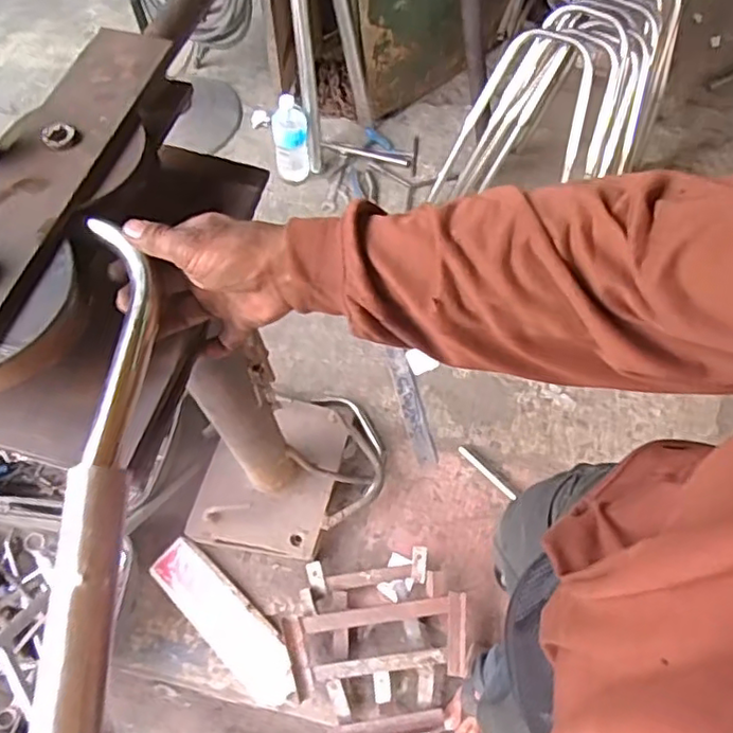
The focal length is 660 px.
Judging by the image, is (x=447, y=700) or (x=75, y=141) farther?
(x=447, y=700)

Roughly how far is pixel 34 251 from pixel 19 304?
39mm

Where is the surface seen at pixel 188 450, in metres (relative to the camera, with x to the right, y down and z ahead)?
(-0.348, 0.162, 1.311)

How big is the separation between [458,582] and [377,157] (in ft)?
3.517

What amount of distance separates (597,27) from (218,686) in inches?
60.41

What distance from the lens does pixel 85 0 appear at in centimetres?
197.0

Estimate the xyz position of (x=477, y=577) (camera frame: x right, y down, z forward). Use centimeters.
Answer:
(21.5, 40.6, 129.4)

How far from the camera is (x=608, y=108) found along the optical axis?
146.5cm

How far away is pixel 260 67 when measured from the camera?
1897 mm

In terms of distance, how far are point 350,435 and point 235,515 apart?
0.868 ft

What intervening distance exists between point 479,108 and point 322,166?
1.406 feet

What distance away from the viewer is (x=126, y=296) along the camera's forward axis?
17.45 inches

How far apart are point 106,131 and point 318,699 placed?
3.443 ft

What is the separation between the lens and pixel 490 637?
1.263 m

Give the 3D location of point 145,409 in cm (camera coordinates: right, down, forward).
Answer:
(-15.2, 2.9, 46.2)

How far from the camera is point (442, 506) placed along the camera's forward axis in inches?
53.47

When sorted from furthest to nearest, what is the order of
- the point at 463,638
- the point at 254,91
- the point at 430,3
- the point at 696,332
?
1. the point at 254,91
2. the point at 430,3
3. the point at 463,638
4. the point at 696,332

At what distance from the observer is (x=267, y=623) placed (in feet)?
4.071

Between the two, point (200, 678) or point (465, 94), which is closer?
point (200, 678)

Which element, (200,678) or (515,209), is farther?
(200,678)

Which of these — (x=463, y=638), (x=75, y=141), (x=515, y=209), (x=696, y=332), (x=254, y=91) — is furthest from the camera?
(x=254, y=91)

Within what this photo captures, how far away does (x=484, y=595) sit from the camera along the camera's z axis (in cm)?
127.5

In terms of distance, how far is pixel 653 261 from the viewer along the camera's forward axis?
0.313 metres
